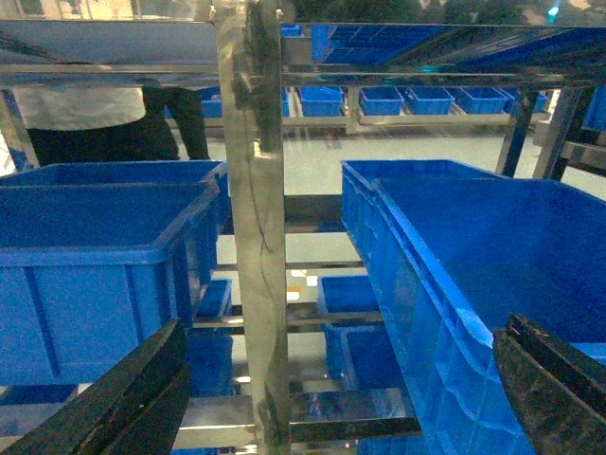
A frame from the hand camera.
Comparing pixel 210,193 with pixel 237,175, the nearer to the camera is pixel 237,175.
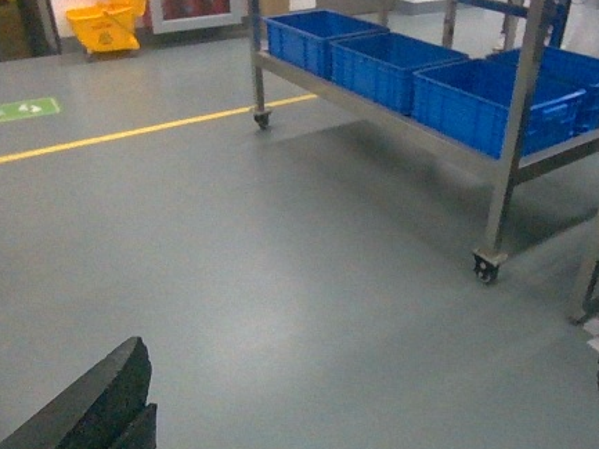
Comparing pixel 87,442 with pixel 443,100, the nearer to the camera is pixel 87,442.
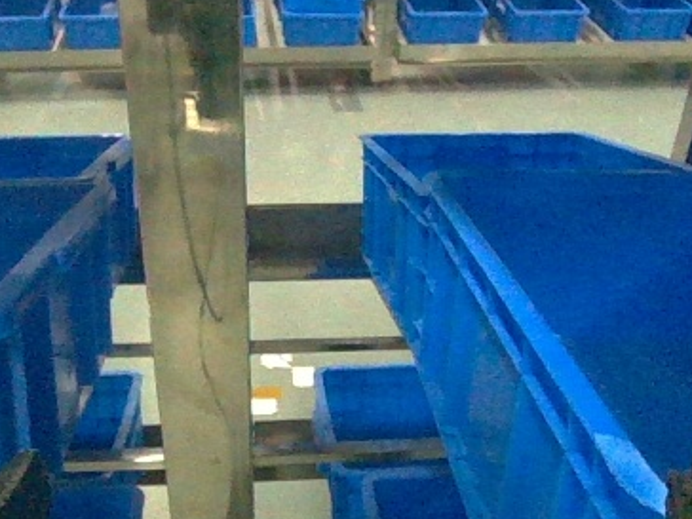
Comparing pixel 6,307 with pixel 478,162, the nearer to the camera is pixel 6,307.
